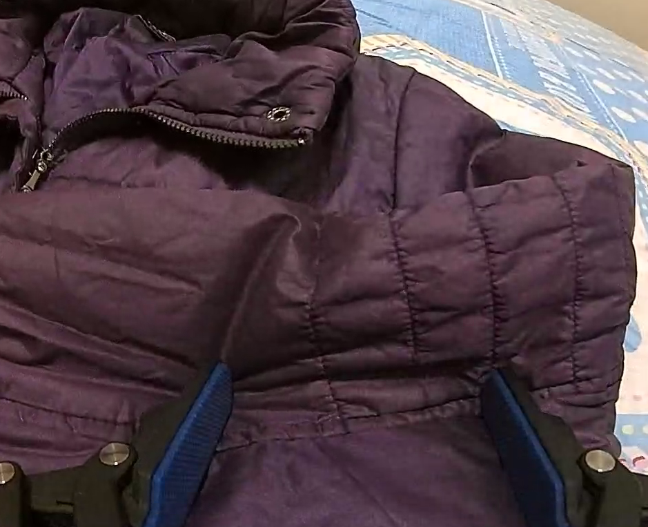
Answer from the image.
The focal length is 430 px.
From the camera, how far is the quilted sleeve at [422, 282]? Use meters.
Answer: 0.102
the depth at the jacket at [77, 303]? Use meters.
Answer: 0.104
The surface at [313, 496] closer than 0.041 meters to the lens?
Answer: no
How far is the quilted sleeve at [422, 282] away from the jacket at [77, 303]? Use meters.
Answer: 0.093
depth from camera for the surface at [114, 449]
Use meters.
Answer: 0.072
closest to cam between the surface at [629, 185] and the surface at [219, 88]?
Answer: surface at [629, 185]
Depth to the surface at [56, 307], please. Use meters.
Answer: 0.104
